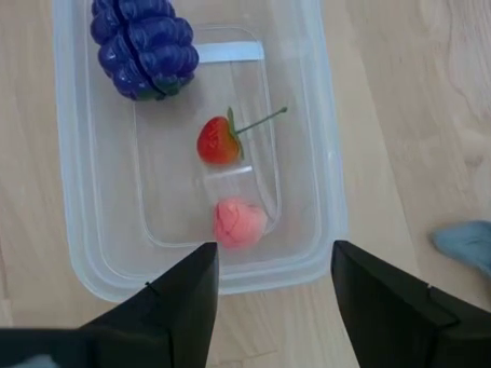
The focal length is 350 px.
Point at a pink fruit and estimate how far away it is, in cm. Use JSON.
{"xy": [240, 222], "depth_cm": 18.0}
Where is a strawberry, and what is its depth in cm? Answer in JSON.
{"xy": [217, 140], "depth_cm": 18.7}
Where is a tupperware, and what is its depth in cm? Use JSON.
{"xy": [99, 269], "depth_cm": 19.6}
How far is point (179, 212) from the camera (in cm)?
20.2
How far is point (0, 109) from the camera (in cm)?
20.2
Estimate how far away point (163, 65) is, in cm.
16.6
